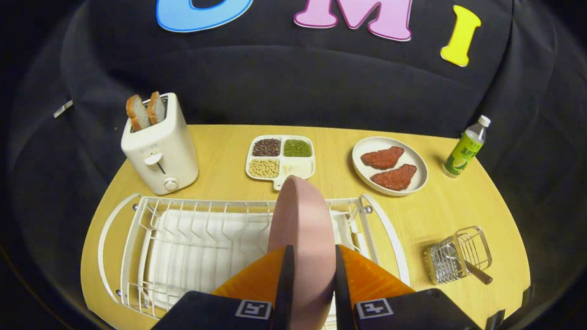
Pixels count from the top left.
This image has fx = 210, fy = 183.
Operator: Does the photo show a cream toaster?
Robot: yes
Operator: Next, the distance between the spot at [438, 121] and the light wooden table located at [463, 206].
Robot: approximately 19.2 inches
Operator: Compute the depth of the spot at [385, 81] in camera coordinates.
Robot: approximately 21.9 inches
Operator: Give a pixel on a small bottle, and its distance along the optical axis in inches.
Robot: [465, 148], 15.6 inches
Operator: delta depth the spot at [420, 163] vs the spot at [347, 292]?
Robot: approximately 15.5 inches
